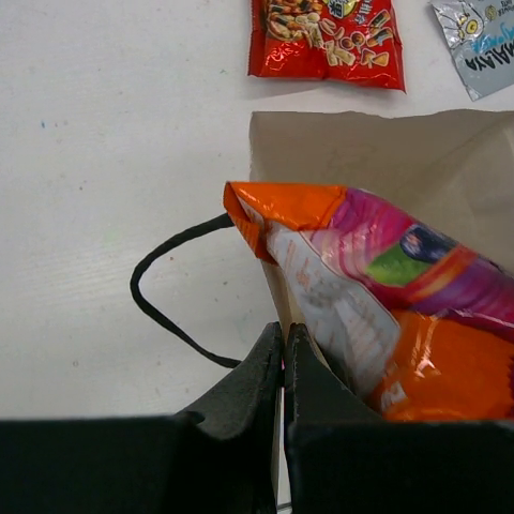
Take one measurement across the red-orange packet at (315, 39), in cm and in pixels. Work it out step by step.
Actual size ≈ 13.0 cm
Opposite edges: (251, 36), (400, 45)
Size in pixels = √((400 − 251)² + (45 − 36)²) = 149 px
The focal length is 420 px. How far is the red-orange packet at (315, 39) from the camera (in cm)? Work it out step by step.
Depth = focal length × actual size ÷ size in pixels = 420 × 13.0 ÷ 149 = 36.6 cm
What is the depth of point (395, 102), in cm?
38.4
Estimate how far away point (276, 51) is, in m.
0.339
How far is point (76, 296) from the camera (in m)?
0.337
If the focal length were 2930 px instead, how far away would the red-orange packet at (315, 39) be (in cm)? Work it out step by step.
Depth = focal length × actual size ÷ size in pixels = 2930 × 13.0 ÷ 149 = 255.6 cm
